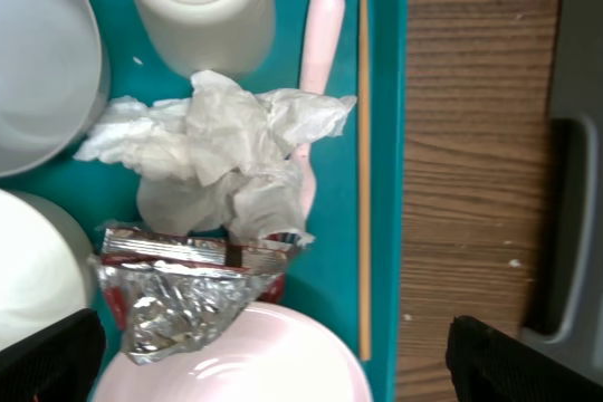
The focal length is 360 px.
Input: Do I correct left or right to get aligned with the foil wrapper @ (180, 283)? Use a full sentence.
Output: To grasp the foil wrapper @ (180, 283), the jaws have to slide left.
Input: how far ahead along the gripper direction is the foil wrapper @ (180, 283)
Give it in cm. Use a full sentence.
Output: Along the tool axis, the foil wrapper @ (180, 283) sits beyond the tool tip by 8.0 centimeters.
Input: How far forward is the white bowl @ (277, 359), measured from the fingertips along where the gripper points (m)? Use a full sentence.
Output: In the pointing direction, the distance still to close between the jaws and the white bowl @ (277, 359) is 0.106 meters.
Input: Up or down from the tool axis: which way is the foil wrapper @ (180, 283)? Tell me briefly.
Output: Move the gripper down.
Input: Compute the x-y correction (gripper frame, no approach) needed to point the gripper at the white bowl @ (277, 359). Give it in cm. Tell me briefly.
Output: Go 0.1 centimeters to the right and 13.6 centimeters down.
